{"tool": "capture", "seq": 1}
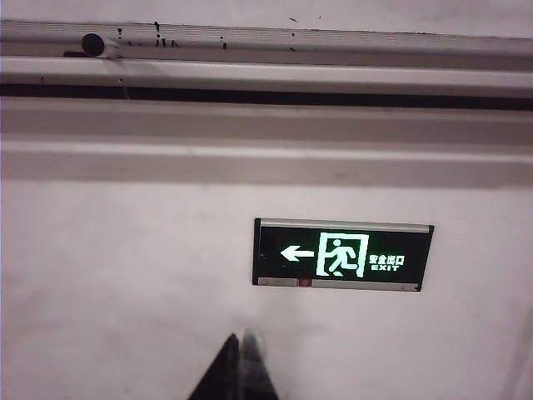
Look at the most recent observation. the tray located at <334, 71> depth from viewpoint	332 mm
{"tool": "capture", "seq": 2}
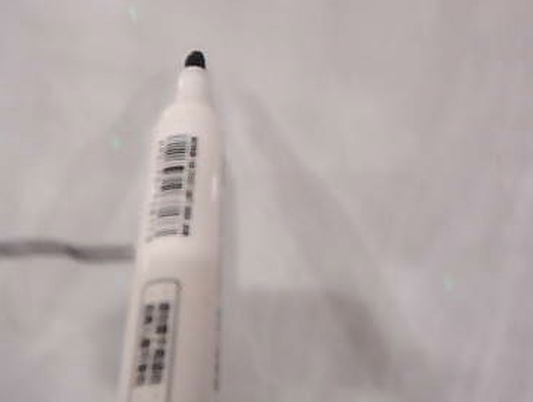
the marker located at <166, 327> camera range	98 mm
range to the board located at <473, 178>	161 mm
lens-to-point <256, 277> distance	177 mm
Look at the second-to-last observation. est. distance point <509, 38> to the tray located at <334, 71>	188 mm
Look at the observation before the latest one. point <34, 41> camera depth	375 mm
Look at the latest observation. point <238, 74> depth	164 mm
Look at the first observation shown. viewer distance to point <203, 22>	372 mm
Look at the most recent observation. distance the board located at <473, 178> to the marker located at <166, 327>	92 mm
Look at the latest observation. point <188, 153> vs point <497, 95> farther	point <497, 95>
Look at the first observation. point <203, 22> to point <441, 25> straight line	232 mm
